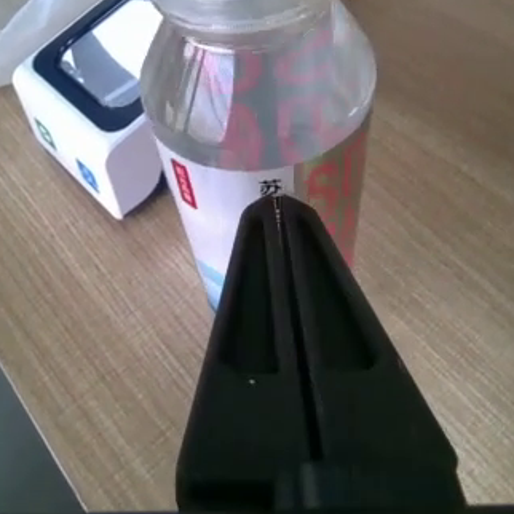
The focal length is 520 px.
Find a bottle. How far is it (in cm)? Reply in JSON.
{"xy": [249, 139], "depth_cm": 11.3}
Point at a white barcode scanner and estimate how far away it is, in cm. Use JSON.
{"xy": [75, 82], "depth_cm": 27.4}
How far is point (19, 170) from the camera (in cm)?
32.4
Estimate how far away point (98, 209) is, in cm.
30.0
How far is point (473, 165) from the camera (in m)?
0.284
